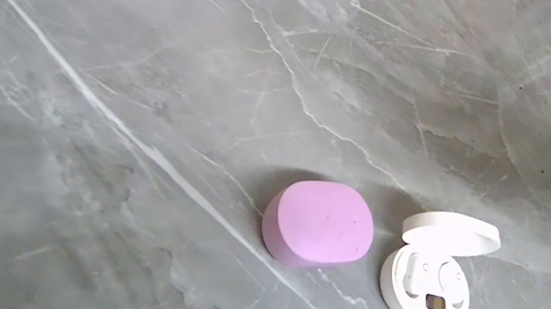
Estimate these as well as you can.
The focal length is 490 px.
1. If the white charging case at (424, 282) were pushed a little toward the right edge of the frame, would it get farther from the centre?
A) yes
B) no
A
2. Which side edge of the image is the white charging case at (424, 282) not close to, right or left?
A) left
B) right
A
